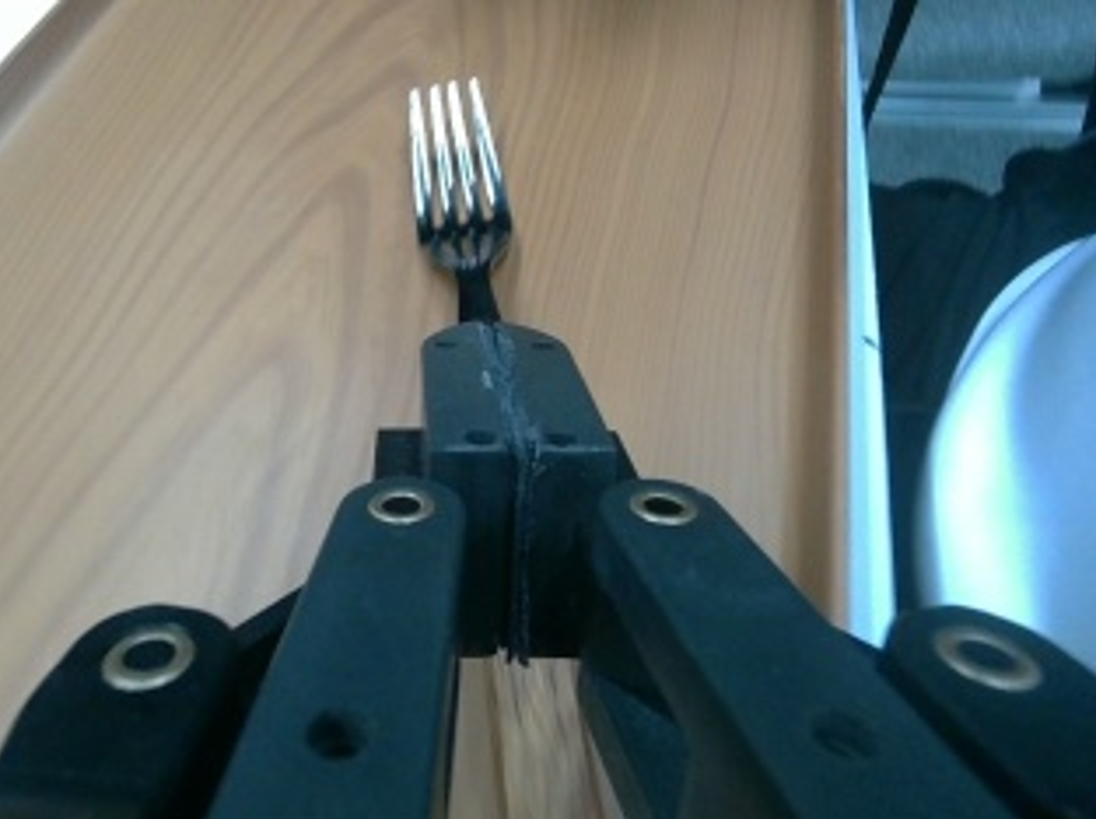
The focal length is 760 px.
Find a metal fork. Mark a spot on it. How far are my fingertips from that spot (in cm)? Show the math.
Where the fingertips would meet: at (471, 387), depth ≈ 10.8 cm
Metal fork: at (460, 222), depth ≈ 19.0 cm
Forward = object depth − fingertip depth = 19.0 − 10.8 = 8.2 cm
Right of the fingertips ≈ 0.1 cm
Down from the fingertips ≈ -4.5 cm
Total distance = √(forward² + right² + down²) = √(8.2² + 0.1² + (-4.5)²) = 9.4 cm
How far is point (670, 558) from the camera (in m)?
0.069
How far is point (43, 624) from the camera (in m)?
0.154
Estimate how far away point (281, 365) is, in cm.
18.1
